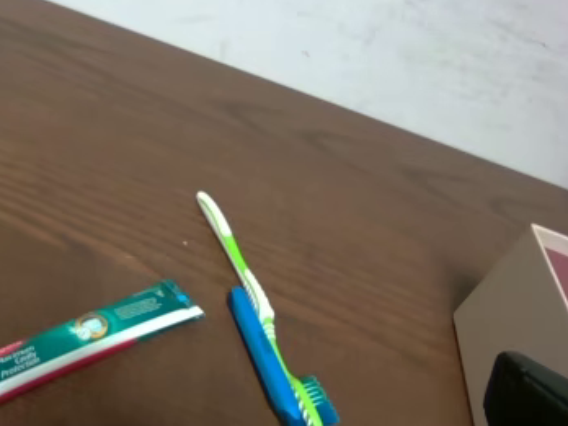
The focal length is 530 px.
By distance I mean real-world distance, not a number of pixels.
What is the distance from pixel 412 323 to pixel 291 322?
0.306 feet

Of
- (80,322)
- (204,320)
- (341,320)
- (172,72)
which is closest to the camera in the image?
(80,322)

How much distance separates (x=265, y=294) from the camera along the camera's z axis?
0.344 m

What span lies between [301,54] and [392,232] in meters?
0.242

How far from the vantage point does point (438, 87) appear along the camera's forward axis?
60.0 centimetres

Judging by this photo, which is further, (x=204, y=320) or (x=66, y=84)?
(x=66, y=84)

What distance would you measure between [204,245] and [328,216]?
124mm

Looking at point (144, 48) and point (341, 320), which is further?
point (144, 48)

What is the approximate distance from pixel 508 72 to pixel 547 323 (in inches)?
14.58

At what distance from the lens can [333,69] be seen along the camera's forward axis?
23.38 inches

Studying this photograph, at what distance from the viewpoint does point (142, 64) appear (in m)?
0.523

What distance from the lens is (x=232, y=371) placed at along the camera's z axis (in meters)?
0.289

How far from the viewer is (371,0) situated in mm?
549

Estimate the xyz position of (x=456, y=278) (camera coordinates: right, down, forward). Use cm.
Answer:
(13.5, 5.1, 43.9)

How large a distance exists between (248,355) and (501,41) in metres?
0.443

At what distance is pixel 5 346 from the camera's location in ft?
0.737

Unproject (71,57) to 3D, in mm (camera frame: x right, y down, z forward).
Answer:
(-203, -148, 482)

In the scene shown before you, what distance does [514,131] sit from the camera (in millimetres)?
627

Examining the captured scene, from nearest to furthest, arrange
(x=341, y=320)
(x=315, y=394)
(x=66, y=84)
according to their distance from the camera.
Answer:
(x=315, y=394), (x=341, y=320), (x=66, y=84)

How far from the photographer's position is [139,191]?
0.372m

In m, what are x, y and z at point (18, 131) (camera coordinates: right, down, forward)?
(-0.197, -0.060, 0.372)

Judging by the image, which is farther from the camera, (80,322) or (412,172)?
(412,172)

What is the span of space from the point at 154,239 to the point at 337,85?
0.339m
